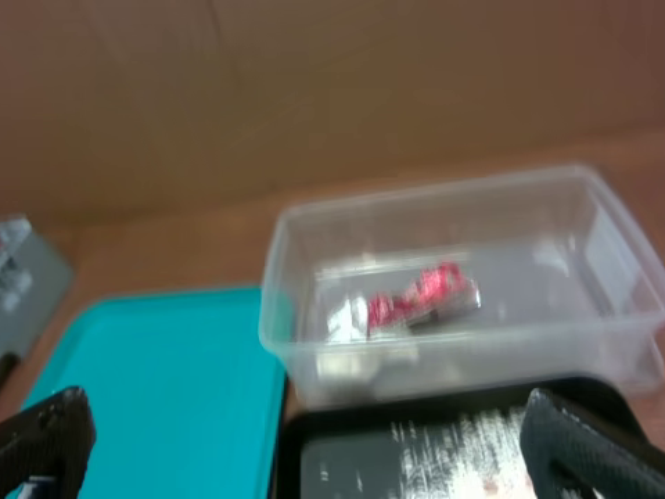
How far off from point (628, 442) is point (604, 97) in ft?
2.224

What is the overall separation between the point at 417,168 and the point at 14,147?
0.627 meters

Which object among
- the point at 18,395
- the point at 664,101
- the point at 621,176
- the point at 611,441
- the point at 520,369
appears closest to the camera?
the point at 611,441

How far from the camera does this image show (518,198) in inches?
18.81

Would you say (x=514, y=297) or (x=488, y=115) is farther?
(x=488, y=115)

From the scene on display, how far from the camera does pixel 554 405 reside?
8.6cm

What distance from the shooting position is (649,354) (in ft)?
1.326

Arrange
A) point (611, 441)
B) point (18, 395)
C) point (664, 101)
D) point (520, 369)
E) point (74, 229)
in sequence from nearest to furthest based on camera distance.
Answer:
point (611, 441) → point (520, 369) → point (18, 395) → point (664, 101) → point (74, 229)

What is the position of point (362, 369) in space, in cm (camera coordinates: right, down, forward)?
(2.4, 10.1, 38.1)

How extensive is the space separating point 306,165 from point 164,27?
0.270m

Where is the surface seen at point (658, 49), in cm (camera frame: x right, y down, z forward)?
(40.6, -25.0, 58.1)

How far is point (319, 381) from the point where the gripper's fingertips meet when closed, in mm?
329

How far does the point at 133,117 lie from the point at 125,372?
1.183ft

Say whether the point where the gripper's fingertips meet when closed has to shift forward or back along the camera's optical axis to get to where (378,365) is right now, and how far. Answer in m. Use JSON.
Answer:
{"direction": "forward", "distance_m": 0.279}

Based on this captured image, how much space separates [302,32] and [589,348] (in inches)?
18.31

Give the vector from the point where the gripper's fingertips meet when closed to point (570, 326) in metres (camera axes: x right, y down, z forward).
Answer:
(0.176, 0.021, 0.238)

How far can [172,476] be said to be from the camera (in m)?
0.408

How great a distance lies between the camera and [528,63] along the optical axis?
590 mm

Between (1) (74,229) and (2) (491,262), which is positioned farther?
(1) (74,229)

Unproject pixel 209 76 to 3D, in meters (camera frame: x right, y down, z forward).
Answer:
(-0.166, -0.232, 0.594)

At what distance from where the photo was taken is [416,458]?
1.245 feet

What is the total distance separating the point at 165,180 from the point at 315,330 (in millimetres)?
386

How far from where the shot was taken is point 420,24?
1.820ft

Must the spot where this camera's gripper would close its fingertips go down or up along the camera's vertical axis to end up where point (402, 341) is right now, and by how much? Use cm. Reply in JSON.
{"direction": "down", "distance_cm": 3.6}

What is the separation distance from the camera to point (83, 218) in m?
0.765

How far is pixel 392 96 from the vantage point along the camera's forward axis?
24.30 inches

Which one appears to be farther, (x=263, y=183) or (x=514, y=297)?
(x=263, y=183)
